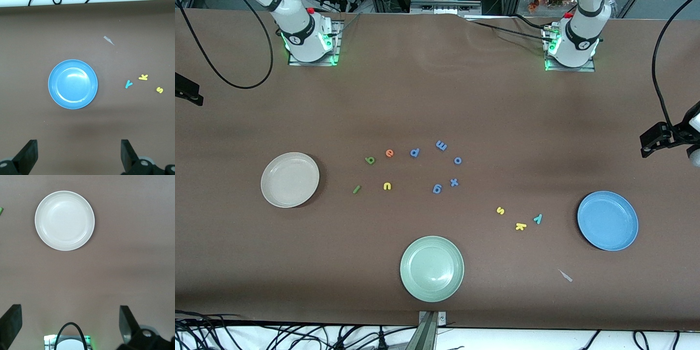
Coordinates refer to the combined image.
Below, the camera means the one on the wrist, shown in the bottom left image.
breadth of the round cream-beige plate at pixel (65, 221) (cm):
20.1
